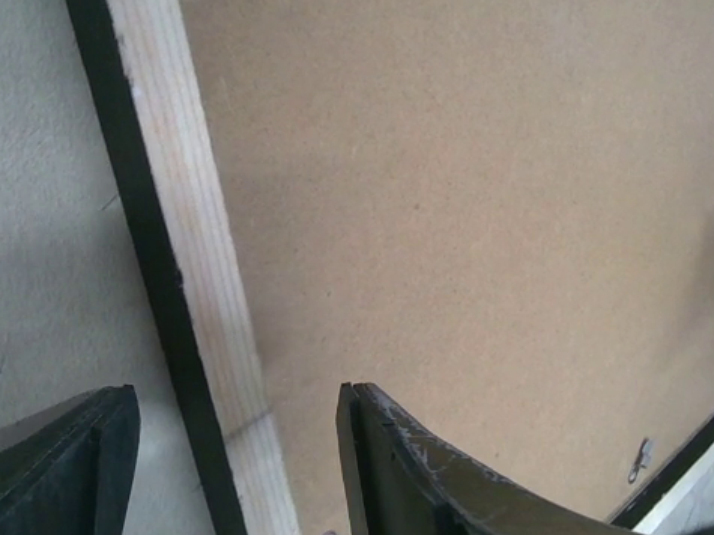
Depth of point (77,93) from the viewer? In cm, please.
12.9 centimetres
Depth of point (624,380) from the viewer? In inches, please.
12.0 inches
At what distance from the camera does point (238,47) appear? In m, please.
0.148 metres
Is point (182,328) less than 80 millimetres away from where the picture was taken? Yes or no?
No
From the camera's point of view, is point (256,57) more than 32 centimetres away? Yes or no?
No
